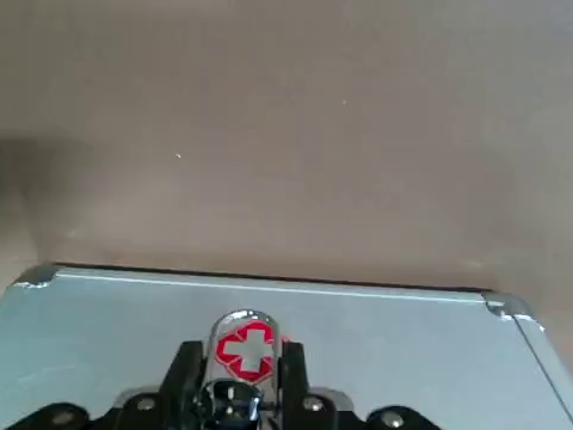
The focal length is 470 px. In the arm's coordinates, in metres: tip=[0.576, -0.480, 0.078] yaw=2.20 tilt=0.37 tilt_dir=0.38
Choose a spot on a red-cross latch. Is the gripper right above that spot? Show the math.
Red-cross latch: at (244, 351)
Where the gripper would land: (250, 336)
Error right in the image ≈ 0.000 m
Error up in the image ≈ 0.005 m, ignoring height (the point only appears below the landing spot because of the viewpoint)
Image right, in the arm's axes = (cos(yaw), sin(yaw)) = (cos(2.20), sin(2.20)) = (-0.589, 0.808)
Image up, in the arm's axes = (-sin(yaw), cos(yaw)) = (-0.808, -0.589)
Move = error right × image right + error up × image up = 0.000 × (-0.589, 0.808) + 0.005 × (-0.808, -0.589) = (-0.004, -0.003) m
Target = tip + move = (0.576, -0.480) + (-0.004, -0.003) = (0.572, -0.483) m
Length of the move = √((-0.004)² + (-0.003)²) = 0.005 m
Lined up (within 0.02 m)? 0.005 < 0.02, so yes
